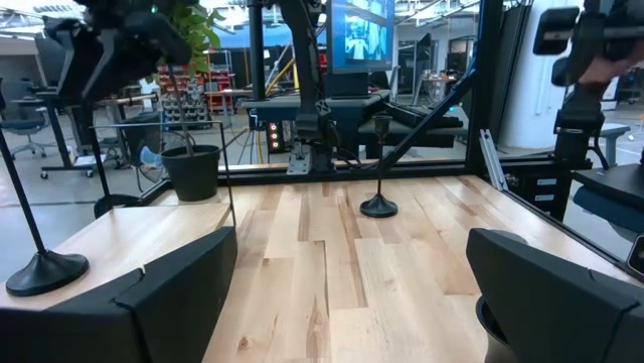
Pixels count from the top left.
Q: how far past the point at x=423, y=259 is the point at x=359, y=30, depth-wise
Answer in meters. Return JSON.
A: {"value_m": 0.614}
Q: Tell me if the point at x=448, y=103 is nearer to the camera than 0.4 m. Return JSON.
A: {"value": false}
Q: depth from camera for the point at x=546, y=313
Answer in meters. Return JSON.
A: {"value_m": 0.074}
